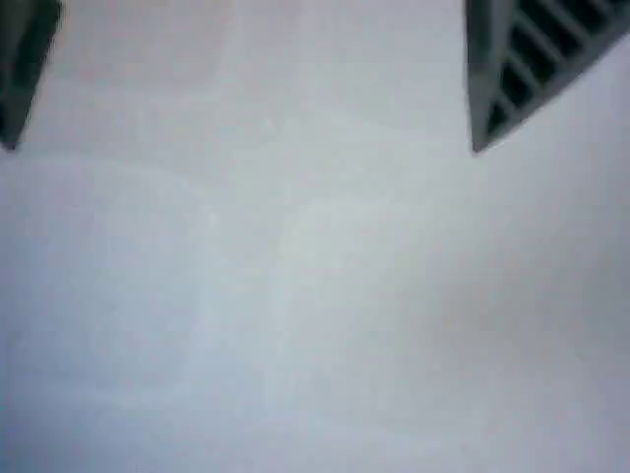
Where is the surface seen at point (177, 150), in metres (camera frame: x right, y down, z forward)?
(-0.072, -0.045, 0.234)

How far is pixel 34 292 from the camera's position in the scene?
0.23 m

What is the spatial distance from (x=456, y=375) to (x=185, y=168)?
17.3 centimetres

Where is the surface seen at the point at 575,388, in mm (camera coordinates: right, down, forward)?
(127, 74, 217)

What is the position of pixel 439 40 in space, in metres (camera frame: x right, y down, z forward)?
(0.065, -0.102, 0.232)

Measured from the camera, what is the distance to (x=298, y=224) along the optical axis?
0.751ft

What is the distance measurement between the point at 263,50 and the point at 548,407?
231mm

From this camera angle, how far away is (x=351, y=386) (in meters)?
0.22

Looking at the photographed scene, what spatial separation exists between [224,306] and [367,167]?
0.10 m

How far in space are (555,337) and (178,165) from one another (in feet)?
0.69

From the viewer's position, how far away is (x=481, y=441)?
21.8cm

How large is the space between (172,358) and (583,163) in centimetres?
23.0

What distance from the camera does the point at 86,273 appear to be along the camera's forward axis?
0.23 metres

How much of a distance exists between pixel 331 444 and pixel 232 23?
0.22 meters

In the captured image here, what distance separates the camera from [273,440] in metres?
0.22

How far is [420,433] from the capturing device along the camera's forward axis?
8.60 inches

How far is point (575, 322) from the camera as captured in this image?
0.22 m

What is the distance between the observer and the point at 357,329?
223 mm
